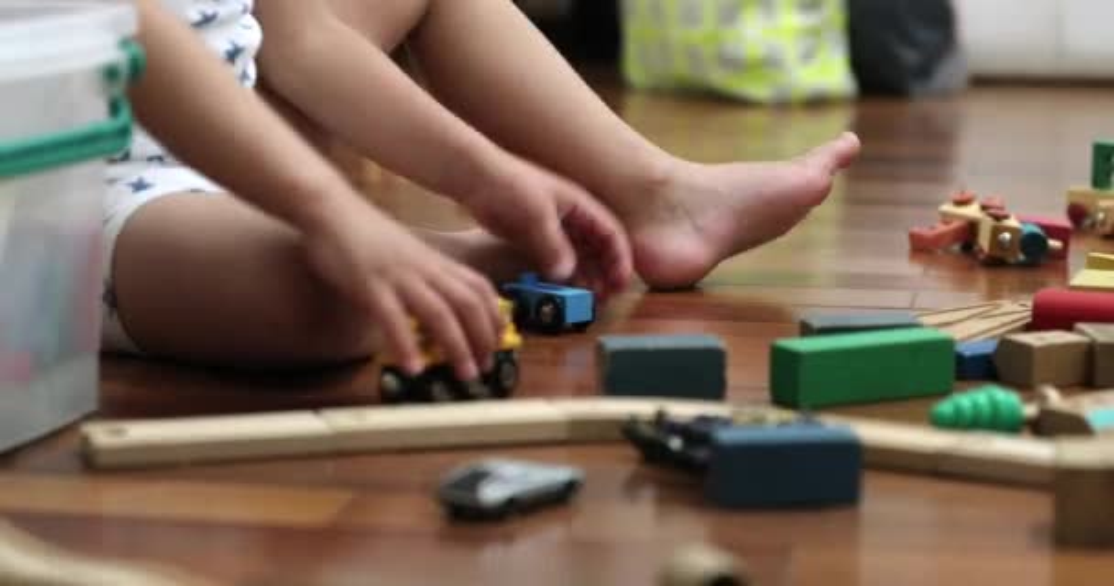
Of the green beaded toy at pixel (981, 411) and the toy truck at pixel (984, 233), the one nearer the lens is the green beaded toy.
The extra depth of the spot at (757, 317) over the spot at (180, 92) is 0.3 metres.
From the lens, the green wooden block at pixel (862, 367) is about 1.5 metres away.
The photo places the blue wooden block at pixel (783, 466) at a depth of 1.4 metres.
